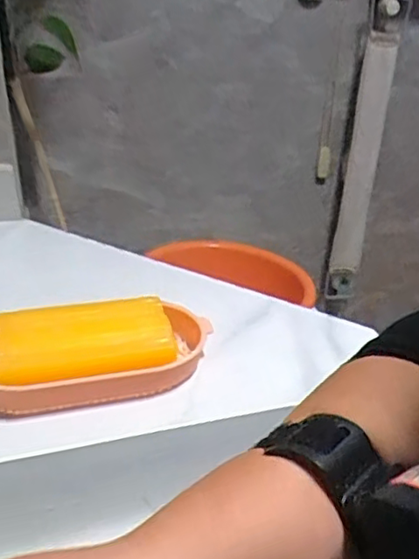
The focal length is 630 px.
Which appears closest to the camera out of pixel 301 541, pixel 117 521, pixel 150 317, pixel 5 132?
pixel 301 541

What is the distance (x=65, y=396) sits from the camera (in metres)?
0.379

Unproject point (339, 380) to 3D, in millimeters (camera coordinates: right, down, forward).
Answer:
(66, 52, 313)

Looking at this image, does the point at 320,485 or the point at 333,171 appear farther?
the point at 333,171

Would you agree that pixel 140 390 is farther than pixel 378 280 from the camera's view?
No

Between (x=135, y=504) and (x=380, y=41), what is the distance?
50.64 inches

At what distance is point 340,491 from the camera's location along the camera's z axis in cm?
24.3

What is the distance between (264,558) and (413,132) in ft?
5.124

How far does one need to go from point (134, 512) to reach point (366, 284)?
1495 mm

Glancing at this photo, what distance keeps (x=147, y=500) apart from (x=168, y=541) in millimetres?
157

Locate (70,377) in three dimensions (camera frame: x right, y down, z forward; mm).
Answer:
(-80, 58, 374)

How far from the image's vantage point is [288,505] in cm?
23.8

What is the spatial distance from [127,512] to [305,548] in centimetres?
16.7

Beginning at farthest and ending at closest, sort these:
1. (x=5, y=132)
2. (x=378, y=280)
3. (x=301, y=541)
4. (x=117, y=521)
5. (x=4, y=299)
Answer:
(x=378, y=280), (x=5, y=132), (x=4, y=299), (x=117, y=521), (x=301, y=541)

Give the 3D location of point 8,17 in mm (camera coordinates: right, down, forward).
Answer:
(-276, -361, 986)

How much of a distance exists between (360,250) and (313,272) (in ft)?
0.478

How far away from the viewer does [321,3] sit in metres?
1.440

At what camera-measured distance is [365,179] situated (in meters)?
1.581

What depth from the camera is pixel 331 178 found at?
5.248 ft

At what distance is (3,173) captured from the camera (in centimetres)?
60.8

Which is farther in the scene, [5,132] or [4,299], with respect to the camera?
[5,132]

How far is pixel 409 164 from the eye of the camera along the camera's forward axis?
165.8 cm

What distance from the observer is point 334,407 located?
288 millimetres
